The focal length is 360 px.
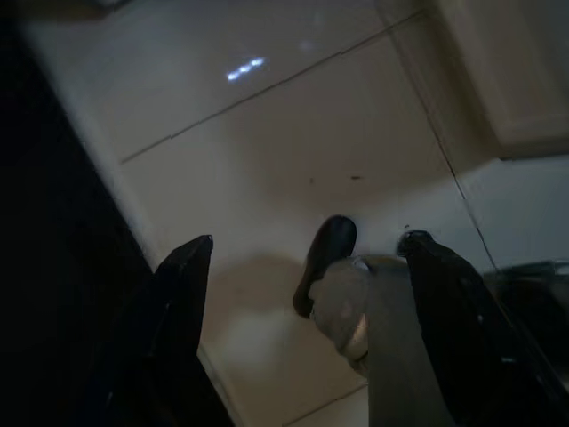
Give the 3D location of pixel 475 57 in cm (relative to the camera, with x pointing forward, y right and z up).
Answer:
(61.4, 32.0, 26.4)

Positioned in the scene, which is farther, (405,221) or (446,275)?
(405,221)

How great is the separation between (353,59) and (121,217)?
50.3cm

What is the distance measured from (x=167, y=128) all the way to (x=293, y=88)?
0.236 m

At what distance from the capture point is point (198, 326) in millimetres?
92

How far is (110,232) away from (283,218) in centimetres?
30.6

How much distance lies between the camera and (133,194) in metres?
0.643

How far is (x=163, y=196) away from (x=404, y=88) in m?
0.469

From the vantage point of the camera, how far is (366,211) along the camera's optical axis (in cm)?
65.3

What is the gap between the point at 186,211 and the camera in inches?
25.49

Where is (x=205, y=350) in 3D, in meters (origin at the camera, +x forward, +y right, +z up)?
(0.652, -0.147, -0.250)

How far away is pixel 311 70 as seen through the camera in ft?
2.115

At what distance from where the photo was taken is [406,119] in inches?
25.23

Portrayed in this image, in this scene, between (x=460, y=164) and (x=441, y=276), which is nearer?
(x=441, y=276)

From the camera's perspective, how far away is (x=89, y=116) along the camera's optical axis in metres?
0.638

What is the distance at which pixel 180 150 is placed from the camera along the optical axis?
0.647 metres

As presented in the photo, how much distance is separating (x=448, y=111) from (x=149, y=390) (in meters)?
0.681

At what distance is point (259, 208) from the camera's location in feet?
2.140

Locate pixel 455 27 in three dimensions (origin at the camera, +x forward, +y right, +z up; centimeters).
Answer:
(61.3, 28.6, 31.5)

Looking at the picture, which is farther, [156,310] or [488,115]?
[488,115]

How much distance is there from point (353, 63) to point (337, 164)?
0.589ft
